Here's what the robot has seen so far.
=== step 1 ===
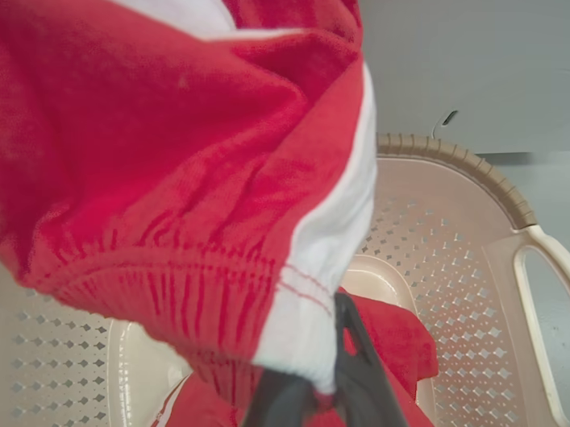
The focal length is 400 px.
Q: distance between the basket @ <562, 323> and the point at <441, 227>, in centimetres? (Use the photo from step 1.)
It comes to 19.6 cm.
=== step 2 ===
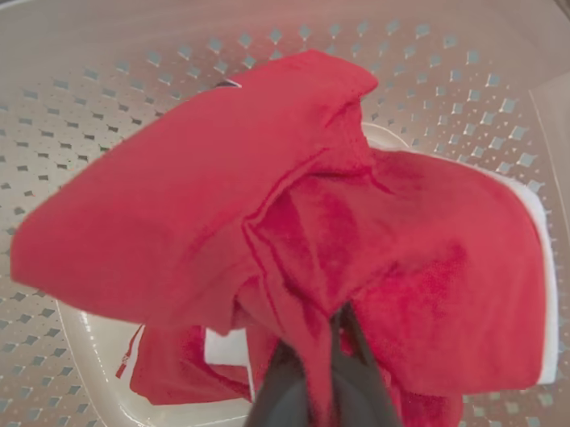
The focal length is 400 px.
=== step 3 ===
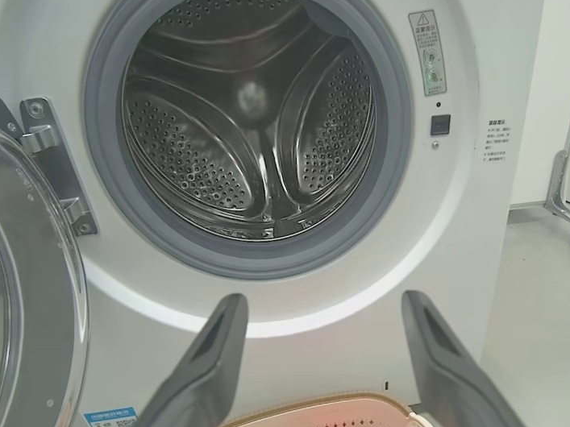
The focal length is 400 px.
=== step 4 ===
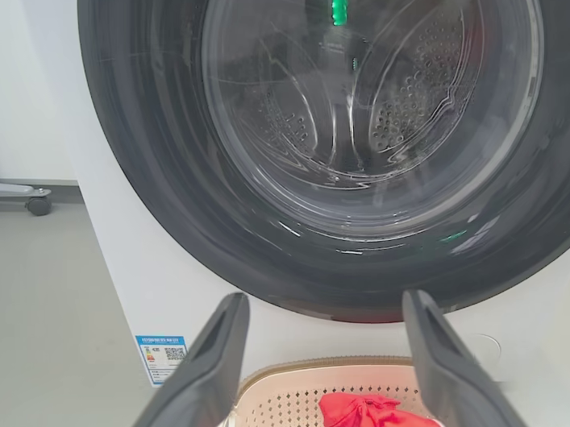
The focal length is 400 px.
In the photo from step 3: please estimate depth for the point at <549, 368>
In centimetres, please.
63.5 cm, roughly.
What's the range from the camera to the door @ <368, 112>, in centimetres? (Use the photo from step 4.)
Depth: 40.5 cm.
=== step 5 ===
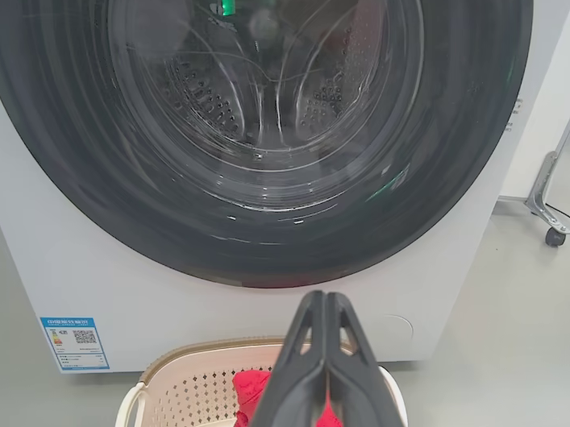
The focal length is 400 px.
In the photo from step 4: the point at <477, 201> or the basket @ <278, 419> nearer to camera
Pretty sure it's the point at <477, 201>.
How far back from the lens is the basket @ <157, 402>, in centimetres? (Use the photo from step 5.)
Somewhere near 44.0 cm.
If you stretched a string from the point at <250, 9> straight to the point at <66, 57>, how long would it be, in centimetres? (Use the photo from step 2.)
I get 6.0 cm.
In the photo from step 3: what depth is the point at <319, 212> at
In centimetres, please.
Estimated at 48.1 cm.
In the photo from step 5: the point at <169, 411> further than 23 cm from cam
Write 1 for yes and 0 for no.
1
